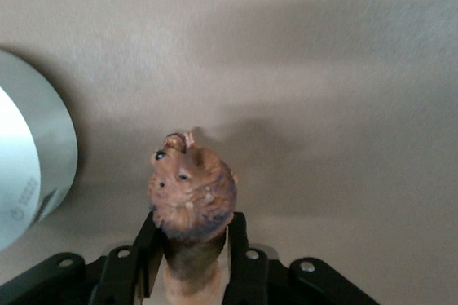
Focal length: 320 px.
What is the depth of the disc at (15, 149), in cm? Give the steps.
Actual span ≈ 10.0 cm
Endpoints: (15, 56), (15, 240)
Span in the image = 240 − 56 = 184 px
Distance from the camera = focal length × actual span ÷ span in the image = 320 × 10.0 ÷ 184 = 17.4 cm
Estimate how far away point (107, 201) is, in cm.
19.9
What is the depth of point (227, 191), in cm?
11.6
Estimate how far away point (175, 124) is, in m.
0.18
